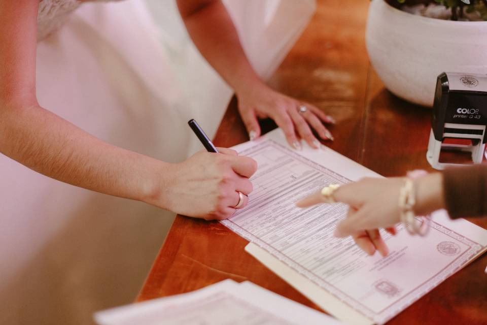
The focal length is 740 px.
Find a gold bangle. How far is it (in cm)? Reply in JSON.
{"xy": [409, 211], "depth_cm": 73.9}
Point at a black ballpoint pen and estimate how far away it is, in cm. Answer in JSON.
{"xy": [202, 136], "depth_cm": 93.7}
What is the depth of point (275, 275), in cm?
80.7
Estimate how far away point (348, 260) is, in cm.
82.0
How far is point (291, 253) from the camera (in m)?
0.832
